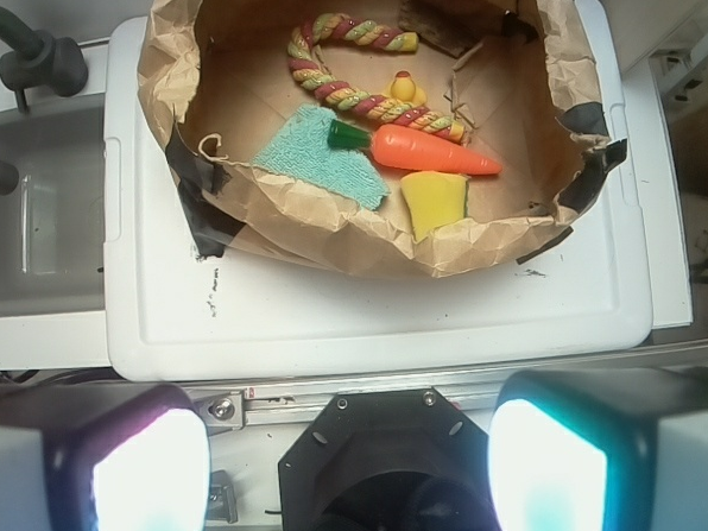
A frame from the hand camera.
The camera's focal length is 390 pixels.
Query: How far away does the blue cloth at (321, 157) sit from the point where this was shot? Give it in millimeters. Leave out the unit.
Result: 282
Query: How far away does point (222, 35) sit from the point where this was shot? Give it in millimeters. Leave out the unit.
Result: 287
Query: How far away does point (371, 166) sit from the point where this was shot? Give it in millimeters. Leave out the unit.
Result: 283
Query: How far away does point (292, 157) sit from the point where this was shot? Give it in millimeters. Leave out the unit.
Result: 281
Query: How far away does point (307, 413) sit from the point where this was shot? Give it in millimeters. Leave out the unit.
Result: 283
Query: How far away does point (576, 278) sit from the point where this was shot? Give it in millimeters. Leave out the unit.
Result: 299
